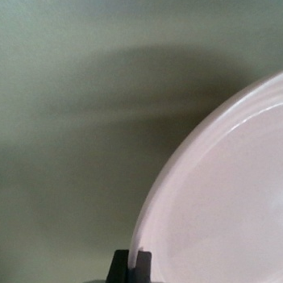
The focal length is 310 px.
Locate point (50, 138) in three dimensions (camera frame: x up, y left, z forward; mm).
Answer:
(2, 73, 256)

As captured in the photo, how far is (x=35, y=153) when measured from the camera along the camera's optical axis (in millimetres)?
260

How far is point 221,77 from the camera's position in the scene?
243 millimetres

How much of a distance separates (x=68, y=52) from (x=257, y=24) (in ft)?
0.450

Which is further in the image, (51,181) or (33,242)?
(33,242)

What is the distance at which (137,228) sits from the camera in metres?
0.144

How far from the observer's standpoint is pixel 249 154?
0.165 m

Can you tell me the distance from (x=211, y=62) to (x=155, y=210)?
0.134m

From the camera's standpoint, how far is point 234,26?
226 mm

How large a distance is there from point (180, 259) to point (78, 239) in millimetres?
155

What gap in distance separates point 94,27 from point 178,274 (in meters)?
0.172

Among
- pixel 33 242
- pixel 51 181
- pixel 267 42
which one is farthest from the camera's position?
pixel 33 242

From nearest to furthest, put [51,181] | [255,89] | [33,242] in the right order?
[255,89] < [51,181] < [33,242]

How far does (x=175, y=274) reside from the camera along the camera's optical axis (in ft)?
0.596

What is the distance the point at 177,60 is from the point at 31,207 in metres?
0.182

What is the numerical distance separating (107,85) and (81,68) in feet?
0.073

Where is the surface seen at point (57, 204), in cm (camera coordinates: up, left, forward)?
(-5.8, 7.6, 28.5)

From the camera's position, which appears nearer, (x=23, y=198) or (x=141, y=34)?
(x=141, y=34)

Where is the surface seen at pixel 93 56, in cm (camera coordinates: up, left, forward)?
(6.0, 3.4, 22.9)

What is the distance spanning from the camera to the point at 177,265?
0.592 feet

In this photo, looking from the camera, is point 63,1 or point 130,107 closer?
point 63,1

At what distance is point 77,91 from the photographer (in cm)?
24.0

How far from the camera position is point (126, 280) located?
0.140 metres
